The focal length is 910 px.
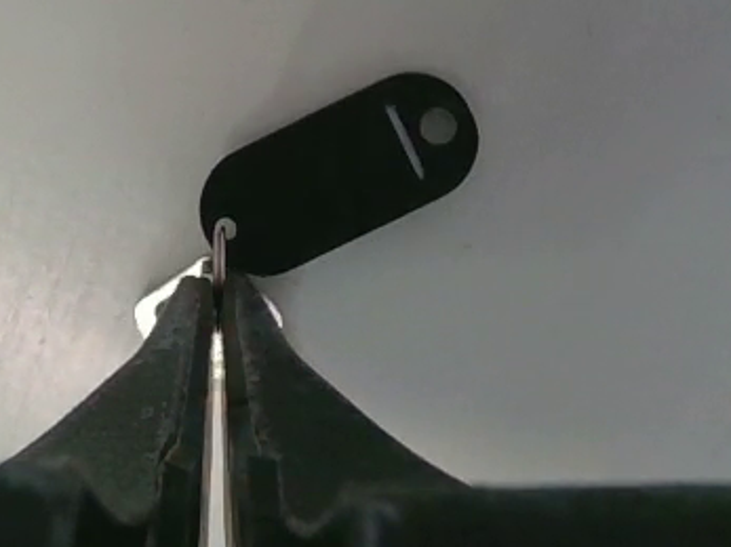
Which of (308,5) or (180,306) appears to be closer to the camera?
(180,306)

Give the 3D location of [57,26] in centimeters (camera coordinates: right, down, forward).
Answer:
(-5.3, -4.2, 14.6)

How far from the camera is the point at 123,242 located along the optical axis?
0.159 m

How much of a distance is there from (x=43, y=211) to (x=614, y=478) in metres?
0.116

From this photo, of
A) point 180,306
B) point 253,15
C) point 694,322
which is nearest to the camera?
point 180,306

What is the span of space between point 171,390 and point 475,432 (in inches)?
3.60

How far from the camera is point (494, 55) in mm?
154

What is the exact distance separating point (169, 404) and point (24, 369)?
8.7cm

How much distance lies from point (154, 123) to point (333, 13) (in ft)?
0.118

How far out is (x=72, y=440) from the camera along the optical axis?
3.16 inches

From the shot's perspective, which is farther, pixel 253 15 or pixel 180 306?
pixel 253 15

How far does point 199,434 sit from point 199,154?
80 mm

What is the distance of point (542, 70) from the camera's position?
156mm

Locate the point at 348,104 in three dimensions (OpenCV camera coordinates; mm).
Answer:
(-3, -29, 153)

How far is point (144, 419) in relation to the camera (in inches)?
3.42

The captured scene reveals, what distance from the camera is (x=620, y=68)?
157 millimetres

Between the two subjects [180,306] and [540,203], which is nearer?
[180,306]

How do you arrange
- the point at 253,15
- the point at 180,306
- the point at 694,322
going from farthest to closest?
the point at 694,322 > the point at 253,15 > the point at 180,306

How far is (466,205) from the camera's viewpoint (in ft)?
0.531

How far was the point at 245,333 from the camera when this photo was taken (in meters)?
0.114

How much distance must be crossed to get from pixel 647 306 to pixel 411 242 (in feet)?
0.142

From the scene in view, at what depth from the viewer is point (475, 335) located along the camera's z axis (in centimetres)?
16.9

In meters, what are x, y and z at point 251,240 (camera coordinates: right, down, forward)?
(-0.020, -0.006, 0.159)
